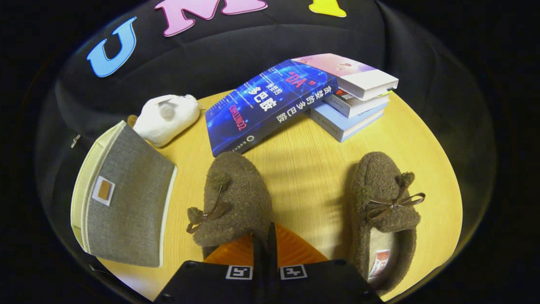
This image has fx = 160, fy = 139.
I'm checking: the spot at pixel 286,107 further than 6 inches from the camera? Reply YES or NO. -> YES
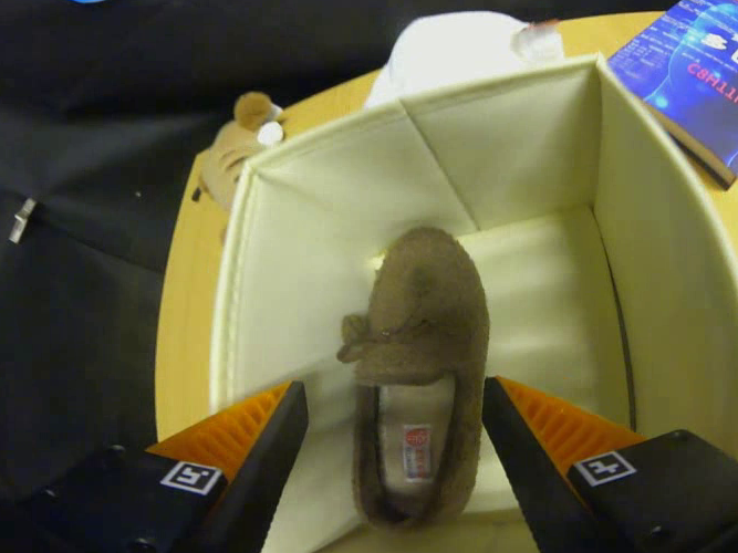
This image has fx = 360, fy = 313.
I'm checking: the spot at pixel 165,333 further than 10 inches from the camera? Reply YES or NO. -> YES
